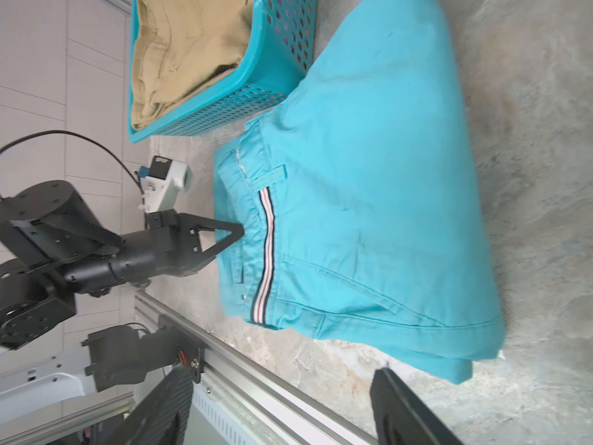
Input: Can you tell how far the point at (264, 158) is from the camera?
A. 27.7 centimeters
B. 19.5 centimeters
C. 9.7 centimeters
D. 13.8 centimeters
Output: A.
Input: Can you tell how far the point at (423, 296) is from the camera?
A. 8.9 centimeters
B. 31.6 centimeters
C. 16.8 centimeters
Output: C.
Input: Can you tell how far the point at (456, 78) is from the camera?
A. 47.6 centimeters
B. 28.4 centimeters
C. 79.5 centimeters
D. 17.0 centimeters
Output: D.
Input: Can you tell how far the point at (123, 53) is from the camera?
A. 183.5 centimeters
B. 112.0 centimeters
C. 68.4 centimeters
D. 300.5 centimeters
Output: C.
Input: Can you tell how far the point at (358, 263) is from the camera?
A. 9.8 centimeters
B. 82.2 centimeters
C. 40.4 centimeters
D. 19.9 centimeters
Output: D.
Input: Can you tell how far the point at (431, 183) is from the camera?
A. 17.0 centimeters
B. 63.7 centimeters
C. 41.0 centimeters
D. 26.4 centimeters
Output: A.
